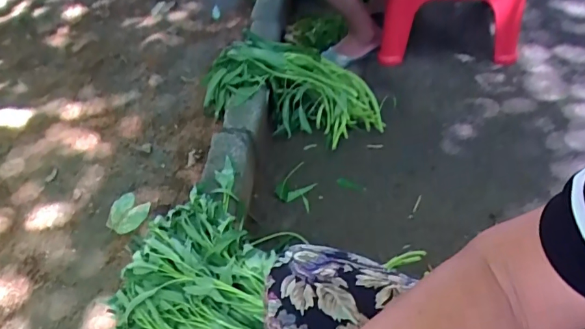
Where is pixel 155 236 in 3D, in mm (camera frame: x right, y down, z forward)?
(-237, 124, 773)

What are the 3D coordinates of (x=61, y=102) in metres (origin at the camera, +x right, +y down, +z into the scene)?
(-0.689, -0.185, 1.335)

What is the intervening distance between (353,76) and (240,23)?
44.7 cm

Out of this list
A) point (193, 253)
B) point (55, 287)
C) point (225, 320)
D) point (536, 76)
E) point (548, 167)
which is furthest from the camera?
point (536, 76)

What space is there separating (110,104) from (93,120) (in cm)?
6.7

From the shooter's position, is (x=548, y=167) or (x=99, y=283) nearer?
(x=99, y=283)

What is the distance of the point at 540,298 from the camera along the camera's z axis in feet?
0.922

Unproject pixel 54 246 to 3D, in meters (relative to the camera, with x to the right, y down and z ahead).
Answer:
(-0.516, 0.177, 0.973)

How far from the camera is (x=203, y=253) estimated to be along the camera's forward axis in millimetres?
717

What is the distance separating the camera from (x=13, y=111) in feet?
4.238

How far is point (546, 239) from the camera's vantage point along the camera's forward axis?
0.286 meters

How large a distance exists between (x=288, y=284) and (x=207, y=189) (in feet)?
1.754

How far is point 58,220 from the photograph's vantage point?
1.015 meters

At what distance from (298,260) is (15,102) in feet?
4.333

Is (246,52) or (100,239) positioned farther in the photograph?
(246,52)

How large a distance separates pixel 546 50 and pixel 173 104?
3.705 ft

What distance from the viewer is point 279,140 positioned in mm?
1130

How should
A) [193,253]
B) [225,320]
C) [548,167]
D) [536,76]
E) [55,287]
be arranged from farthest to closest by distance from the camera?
[536,76] > [548,167] > [55,287] > [193,253] > [225,320]

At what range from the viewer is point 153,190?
1.050 metres

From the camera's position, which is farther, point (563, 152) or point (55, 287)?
point (563, 152)

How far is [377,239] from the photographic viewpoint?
93.6cm

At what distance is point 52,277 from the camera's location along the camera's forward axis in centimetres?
91.9

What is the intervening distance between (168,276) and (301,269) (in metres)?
0.369
